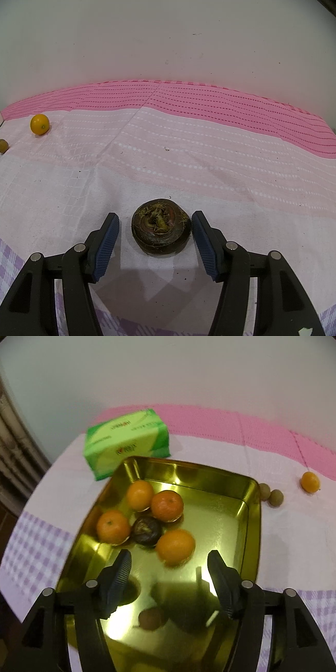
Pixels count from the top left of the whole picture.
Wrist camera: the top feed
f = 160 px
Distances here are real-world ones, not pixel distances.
Between the spot at (x=84, y=233) and the spot at (x=142, y=136), the distance is 12.4 centimetres.
Between the tablecloth at (x=182, y=160) and the spot at (x=113, y=82), the distance is 29.6 centimetres.
Between the spot at (x=194, y=302) and the spot at (x=21, y=162), the distance is 26.9 centimetres.
Between the spot at (x=120, y=166) and the spot at (x=207, y=128), the distance is 12.5 centimetres.
Out of the spot at (x=113, y=82) and the tablecloth at (x=182, y=160), the one further from the camera is the spot at (x=113, y=82).
